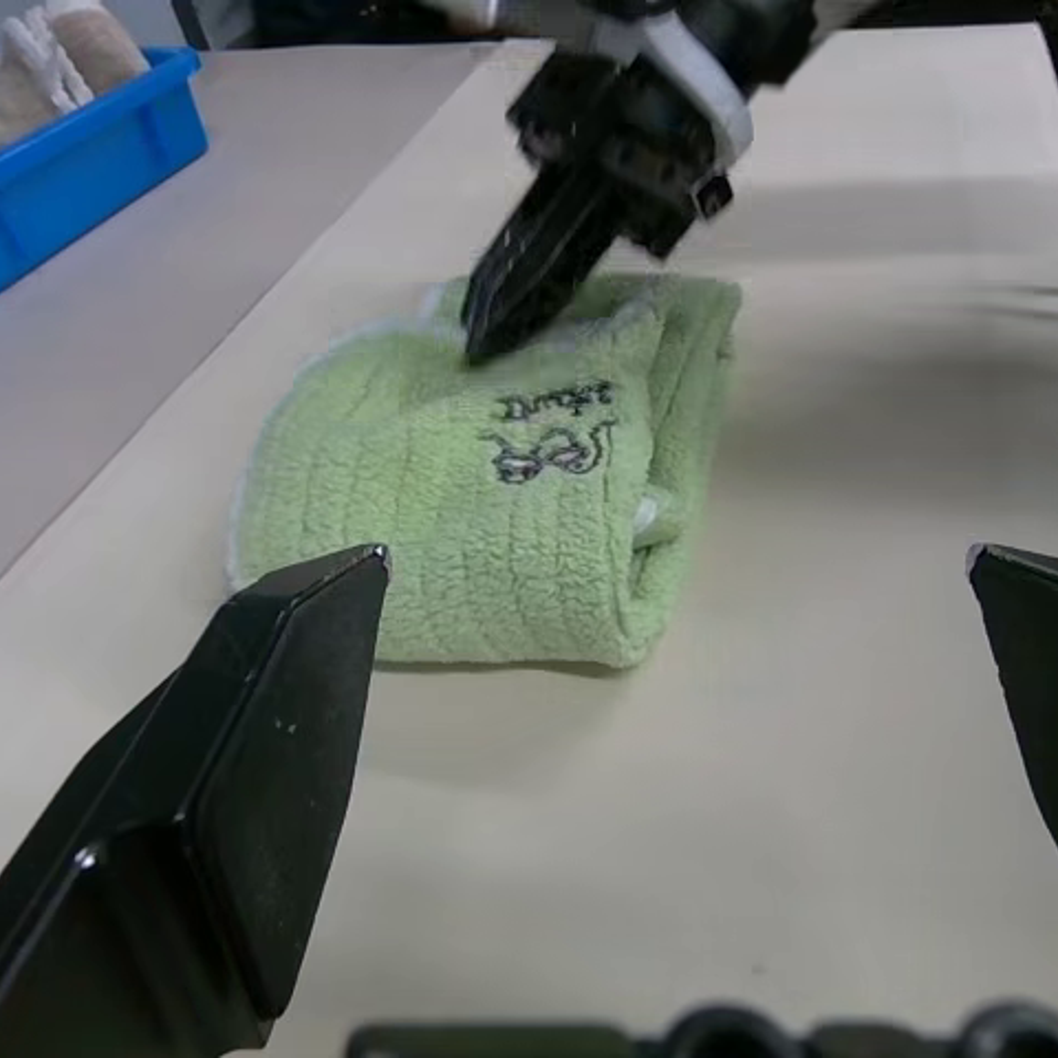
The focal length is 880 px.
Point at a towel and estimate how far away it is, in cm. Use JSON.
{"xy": [530, 486], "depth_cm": 23.5}
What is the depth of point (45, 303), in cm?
45.9
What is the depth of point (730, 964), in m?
0.193
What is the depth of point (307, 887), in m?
0.076
